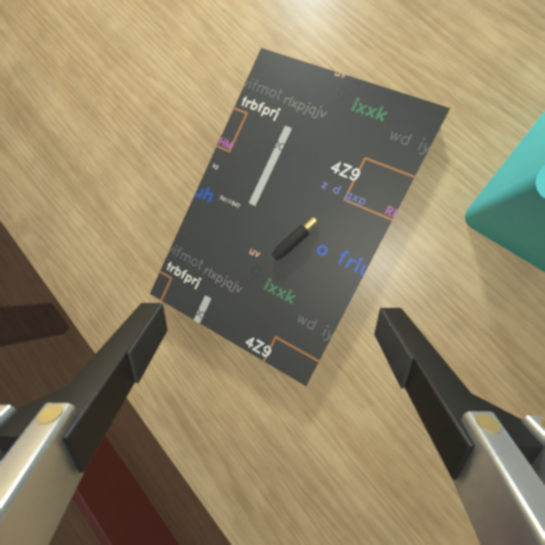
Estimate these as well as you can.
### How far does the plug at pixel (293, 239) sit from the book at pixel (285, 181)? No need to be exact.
5 cm.

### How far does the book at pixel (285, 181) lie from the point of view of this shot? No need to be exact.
23 cm.

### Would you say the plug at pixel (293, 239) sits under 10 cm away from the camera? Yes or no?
No.

